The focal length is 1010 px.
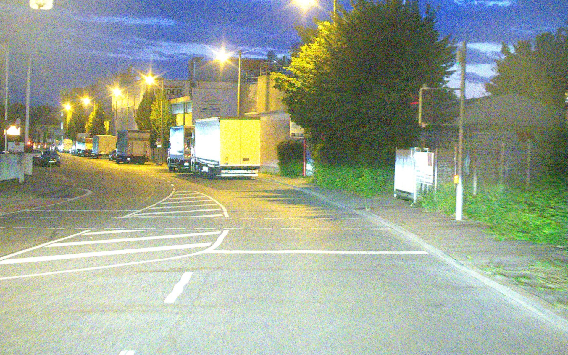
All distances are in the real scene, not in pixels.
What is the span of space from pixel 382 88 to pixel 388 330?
29.1m

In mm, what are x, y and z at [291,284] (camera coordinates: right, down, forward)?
(119, 1414, 13064)

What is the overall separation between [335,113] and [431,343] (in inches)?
1417

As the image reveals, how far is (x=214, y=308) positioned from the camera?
1091 cm

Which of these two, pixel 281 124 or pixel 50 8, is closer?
pixel 50 8

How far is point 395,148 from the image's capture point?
38.8 m

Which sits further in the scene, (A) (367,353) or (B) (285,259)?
(B) (285,259)

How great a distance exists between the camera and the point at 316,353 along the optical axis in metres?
8.34

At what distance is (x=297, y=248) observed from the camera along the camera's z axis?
18.8m

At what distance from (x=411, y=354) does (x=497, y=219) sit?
13.9 metres

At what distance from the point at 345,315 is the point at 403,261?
6.10 meters

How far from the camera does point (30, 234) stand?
71.4ft

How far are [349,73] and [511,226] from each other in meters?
19.7

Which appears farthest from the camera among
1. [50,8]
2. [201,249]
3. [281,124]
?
[281,124]

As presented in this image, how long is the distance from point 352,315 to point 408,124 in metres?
29.1

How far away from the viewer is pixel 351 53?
41.6 metres

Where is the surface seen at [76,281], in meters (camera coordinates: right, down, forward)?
(-2.66, 1.38, 13.07)

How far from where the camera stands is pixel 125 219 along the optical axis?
1079 inches

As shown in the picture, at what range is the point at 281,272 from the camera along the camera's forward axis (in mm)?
14661

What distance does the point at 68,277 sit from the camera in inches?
531

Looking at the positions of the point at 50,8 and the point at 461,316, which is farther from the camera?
the point at 50,8

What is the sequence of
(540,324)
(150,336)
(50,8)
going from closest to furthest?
(150,336) → (540,324) → (50,8)

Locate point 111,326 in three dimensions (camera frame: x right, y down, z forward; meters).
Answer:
(-1.61, 1.43, 9.55)
